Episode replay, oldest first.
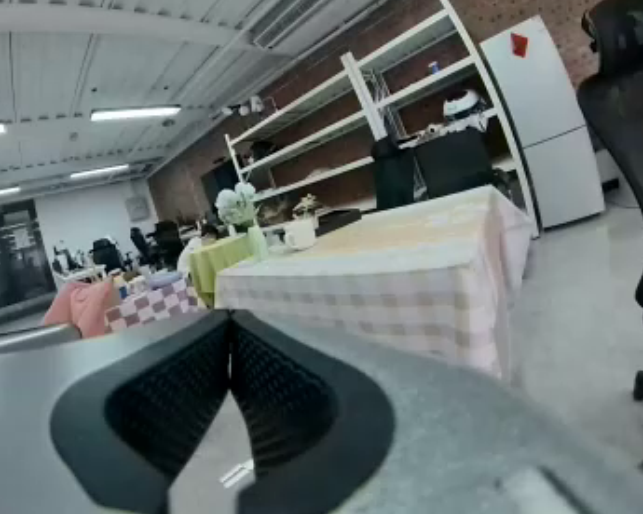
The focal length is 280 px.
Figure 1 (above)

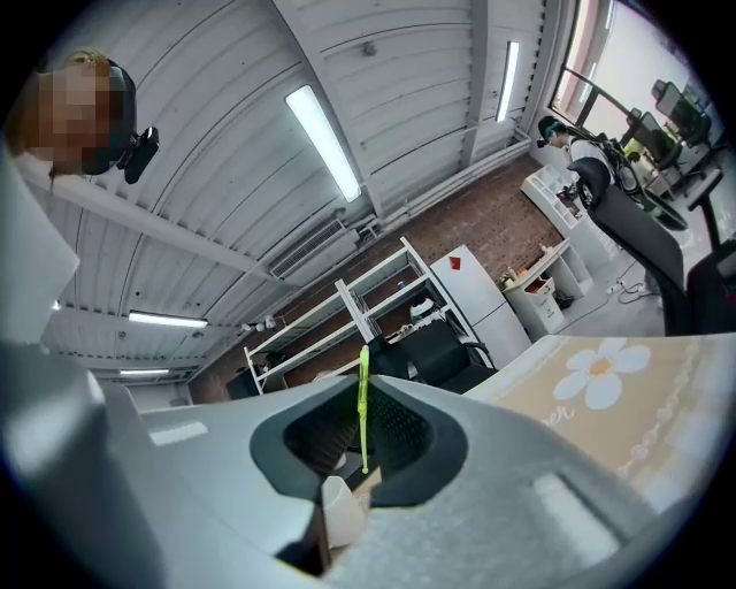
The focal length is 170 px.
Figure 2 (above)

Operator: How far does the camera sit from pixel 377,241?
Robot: About 286 cm
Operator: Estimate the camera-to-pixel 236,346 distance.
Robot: About 334 cm
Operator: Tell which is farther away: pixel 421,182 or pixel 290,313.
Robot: Pixel 290,313
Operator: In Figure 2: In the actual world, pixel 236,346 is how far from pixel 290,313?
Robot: About 178 cm
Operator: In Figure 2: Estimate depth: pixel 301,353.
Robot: About 219 cm
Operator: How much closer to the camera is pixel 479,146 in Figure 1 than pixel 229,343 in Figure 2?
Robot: 153 cm
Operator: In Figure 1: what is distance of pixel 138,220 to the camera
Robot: About 531 cm
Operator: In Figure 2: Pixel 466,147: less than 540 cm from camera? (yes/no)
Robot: Yes
